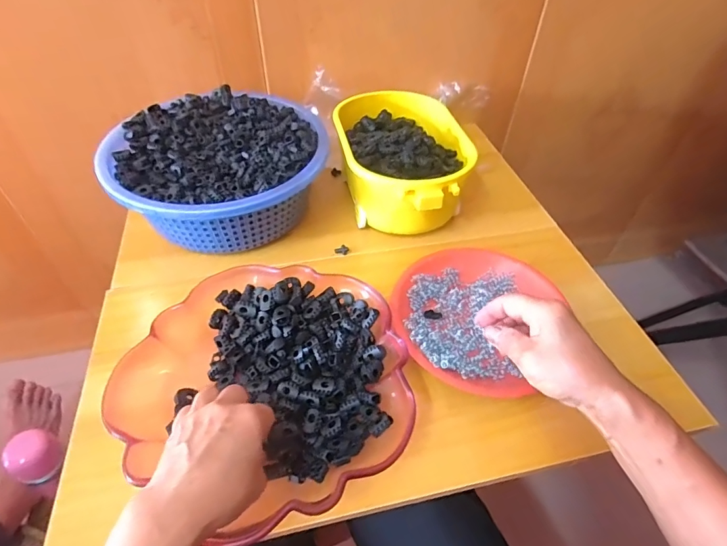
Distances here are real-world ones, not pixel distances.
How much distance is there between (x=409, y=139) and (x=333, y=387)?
33.7cm

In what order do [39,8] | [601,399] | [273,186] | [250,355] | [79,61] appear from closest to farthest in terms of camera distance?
[601,399] → [250,355] → [273,186] → [39,8] → [79,61]

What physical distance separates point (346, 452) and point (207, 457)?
0.119m

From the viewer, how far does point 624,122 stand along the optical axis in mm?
1040

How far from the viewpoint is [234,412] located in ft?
0.992

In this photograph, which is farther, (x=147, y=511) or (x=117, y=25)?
(x=117, y=25)

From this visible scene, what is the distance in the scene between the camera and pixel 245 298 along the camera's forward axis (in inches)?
17.17

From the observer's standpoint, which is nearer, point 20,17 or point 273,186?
point 273,186

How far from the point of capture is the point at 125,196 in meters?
0.453

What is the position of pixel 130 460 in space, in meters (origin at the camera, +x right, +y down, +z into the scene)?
(-0.171, 0.138, 0.310)

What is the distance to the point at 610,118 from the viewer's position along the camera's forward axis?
1060 mm

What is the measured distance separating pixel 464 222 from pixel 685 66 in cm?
105.4

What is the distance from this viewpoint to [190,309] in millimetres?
423

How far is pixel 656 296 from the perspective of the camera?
1277 mm

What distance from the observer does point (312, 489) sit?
325mm

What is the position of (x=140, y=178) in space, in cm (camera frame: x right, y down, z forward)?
(-26.6, -11.2, 50.2)

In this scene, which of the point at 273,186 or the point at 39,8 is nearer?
the point at 273,186

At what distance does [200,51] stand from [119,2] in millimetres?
109

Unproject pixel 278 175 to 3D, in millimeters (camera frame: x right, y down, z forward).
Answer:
(-99, -114, 491)

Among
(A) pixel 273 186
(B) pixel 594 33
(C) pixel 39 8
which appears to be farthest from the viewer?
(B) pixel 594 33

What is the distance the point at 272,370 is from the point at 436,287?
21.2 cm

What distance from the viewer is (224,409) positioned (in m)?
0.304

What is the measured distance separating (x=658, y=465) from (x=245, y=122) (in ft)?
1.856
